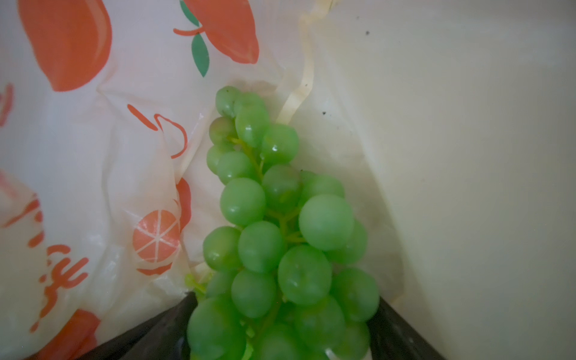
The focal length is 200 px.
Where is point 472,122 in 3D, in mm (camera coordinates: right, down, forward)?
(80, -27, 85)

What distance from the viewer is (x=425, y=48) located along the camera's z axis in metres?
0.092

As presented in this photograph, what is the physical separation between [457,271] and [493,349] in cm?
2.9

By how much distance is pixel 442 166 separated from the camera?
0.293 ft

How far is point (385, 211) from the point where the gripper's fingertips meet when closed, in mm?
66

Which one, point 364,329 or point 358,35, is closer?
point 364,329

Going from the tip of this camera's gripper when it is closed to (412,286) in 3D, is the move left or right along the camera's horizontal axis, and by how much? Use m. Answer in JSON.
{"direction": "right", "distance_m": 0.061}

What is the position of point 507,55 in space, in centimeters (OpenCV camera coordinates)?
(9.0, -5.1, 8.1)

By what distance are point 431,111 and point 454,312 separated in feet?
0.270

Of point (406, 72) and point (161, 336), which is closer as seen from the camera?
point (161, 336)

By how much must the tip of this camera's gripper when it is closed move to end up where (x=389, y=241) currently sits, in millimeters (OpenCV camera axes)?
(53, -28, 3)

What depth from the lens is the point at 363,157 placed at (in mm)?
102

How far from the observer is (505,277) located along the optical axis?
8.0cm

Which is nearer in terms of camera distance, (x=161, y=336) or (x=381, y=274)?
(x=161, y=336)

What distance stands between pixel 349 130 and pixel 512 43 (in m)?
0.067

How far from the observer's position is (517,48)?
8.0 cm

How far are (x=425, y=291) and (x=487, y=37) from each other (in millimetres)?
104

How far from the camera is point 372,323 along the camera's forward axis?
0.281 ft

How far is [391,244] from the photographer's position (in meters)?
0.097

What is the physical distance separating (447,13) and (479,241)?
0.305 feet

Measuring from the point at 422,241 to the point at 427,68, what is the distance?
2.91 inches

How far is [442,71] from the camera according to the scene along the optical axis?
89 mm

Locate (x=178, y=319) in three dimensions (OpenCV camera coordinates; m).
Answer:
(-0.040, 0.046, 0.077)

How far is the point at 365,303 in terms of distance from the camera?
7.1cm
